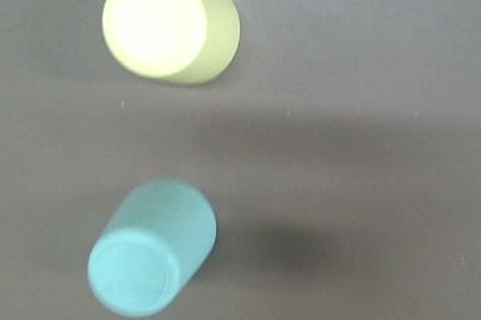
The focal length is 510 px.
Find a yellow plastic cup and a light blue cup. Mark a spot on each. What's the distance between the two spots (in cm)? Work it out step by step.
Yellow plastic cup: pixel (170, 21), depth ~ 27.3 cm
Light blue cup: pixel (158, 240), depth ~ 30.0 cm
Gap across the image ~ 12.1 cm
Depth gap = 30.0 - 27.3 = 2.7 cm
Straight-line distance = sqrt(gap across the image**2 + depth gap**2) = sqrt(12.1**2 + 2.7**2) = 12.4 cm
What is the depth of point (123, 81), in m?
0.360
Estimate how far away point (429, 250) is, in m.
0.379
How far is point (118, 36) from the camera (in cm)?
27.6
